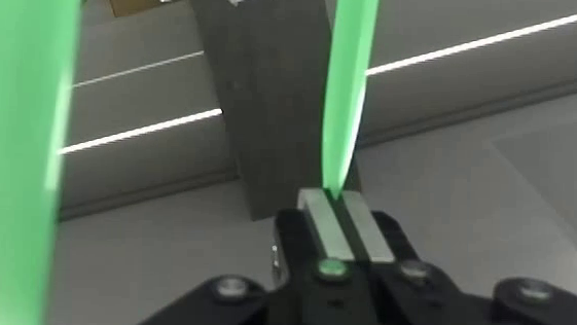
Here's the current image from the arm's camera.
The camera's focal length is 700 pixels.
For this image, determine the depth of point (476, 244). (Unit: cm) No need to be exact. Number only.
261
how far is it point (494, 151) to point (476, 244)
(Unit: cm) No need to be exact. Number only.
77
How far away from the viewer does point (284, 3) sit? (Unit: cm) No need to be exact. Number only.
312
